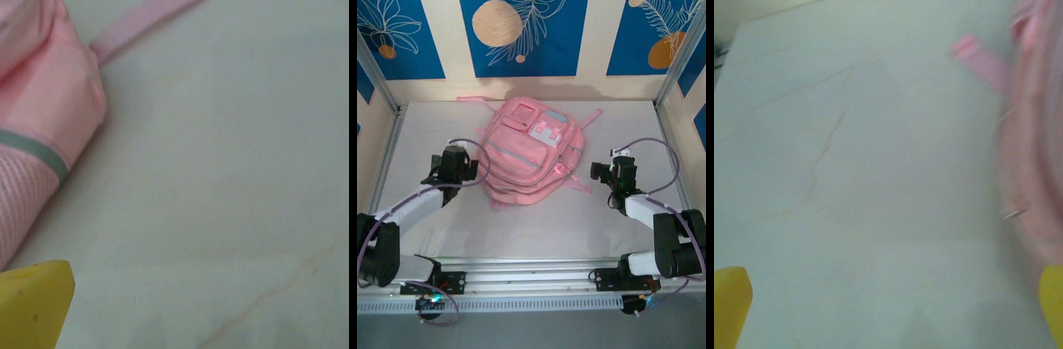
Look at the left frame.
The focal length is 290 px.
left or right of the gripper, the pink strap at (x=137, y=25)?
Left.
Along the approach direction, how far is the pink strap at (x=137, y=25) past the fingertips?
0.259 m.
